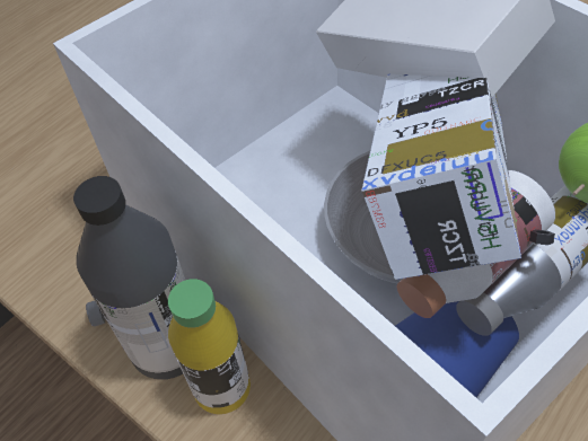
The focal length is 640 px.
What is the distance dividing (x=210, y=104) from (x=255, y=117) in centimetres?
7.4

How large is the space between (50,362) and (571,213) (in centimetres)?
104.9

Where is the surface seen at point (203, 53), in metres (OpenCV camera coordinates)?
(-0.082, -0.151, 0.574)

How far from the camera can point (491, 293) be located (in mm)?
448

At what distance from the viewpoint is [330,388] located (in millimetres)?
436

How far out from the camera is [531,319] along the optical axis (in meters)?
0.559

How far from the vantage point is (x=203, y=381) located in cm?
46.9

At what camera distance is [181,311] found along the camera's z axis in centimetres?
41.3

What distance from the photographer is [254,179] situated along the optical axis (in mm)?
671

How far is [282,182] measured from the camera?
66.7 centimetres

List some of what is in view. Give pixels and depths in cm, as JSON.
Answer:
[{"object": "box", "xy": [439, 24], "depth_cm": 44.6}, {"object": "bottle", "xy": [208, 347], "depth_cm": 43.6}]

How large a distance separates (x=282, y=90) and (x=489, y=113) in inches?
13.48

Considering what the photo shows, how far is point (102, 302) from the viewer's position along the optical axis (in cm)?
44.6

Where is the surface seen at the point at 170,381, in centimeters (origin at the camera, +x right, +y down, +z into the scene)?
(-10.6, 13.8, 54.2)
